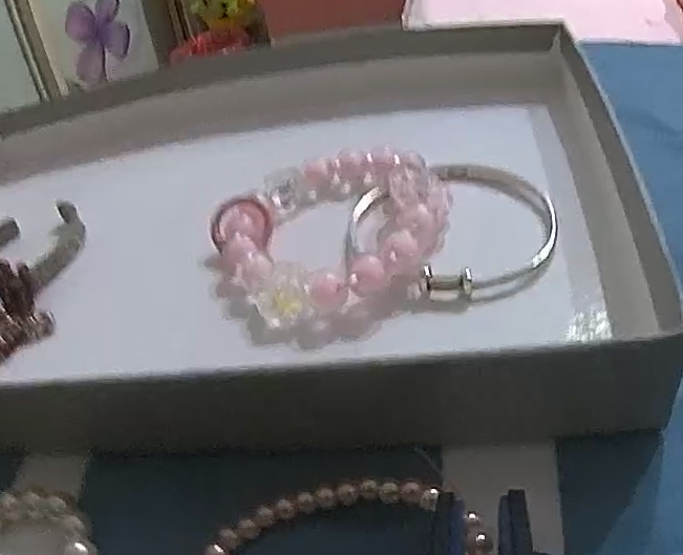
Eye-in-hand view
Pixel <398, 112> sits 30 cm from the camera.
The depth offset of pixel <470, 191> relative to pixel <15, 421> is 7 cm.
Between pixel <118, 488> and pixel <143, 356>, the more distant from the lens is pixel <143, 356>.
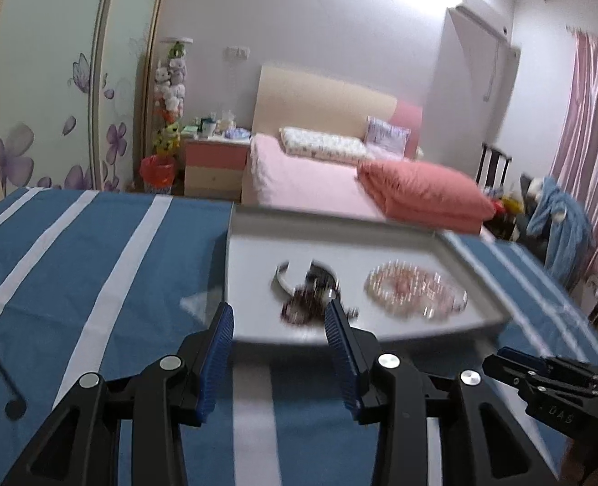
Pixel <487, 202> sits 130 cm from the camera.
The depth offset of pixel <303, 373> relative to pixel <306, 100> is -182 cm.
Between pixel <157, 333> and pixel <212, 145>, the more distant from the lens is pixel <212, 145>.
